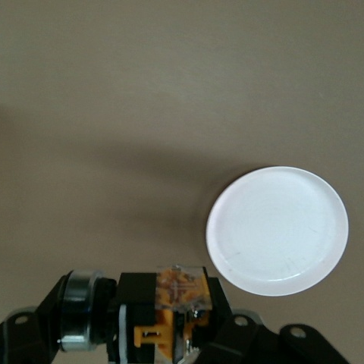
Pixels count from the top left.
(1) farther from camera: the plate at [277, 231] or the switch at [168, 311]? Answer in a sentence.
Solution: It would be the plate.
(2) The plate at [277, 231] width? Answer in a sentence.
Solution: That'd be about 18.8 cm.
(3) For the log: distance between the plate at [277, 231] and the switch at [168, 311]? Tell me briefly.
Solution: 33.0 cm or so.
